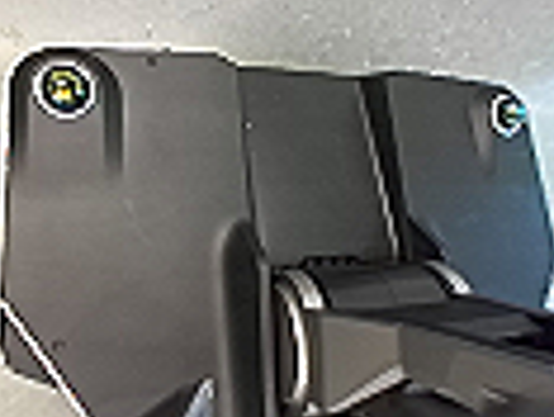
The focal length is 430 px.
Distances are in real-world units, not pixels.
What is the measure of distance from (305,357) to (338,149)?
0.283 meters

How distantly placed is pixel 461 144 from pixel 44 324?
1.710ft

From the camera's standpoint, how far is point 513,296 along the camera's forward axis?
0.552m

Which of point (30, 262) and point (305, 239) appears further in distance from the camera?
point (305, 239)

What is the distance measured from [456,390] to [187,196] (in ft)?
0.956

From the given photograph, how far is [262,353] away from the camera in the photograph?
38.3 centimetres

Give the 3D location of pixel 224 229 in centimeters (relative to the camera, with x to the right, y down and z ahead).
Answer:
(-5.2, 2.1, 43.2)

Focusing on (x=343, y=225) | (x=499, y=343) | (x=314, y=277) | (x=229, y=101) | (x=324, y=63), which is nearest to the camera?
(x=499, y=343)

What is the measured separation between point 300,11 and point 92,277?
666mm

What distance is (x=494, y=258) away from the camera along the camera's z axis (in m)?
0.552

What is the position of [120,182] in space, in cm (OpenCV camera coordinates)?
(-15.3, -2.6, 41.8)

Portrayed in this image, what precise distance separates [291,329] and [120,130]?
25.4cm

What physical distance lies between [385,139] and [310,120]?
0.099 m

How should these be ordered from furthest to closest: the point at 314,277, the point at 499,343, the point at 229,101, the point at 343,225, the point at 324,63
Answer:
the point at 324,63 > the point at 343,225 > the point at 229,101 > the point at 314,277 > the point at 499,343

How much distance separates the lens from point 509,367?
22.5cm

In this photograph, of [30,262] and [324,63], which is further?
[324,63]

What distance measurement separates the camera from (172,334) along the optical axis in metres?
0.396

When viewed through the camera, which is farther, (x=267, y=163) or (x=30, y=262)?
(x=267, y=163)

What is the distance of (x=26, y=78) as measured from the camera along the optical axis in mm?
403

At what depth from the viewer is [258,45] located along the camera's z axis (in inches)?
31.62

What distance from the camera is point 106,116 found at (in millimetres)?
423

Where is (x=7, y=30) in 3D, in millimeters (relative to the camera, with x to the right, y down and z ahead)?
(-428, -282, 673)

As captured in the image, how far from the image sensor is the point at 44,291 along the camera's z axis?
38.3cm
